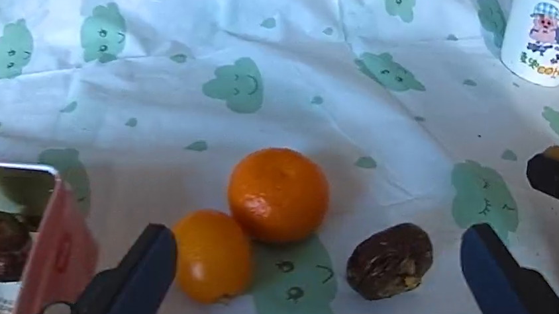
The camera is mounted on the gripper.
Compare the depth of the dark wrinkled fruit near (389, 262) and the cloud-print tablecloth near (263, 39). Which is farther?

cloud-print tablecloth

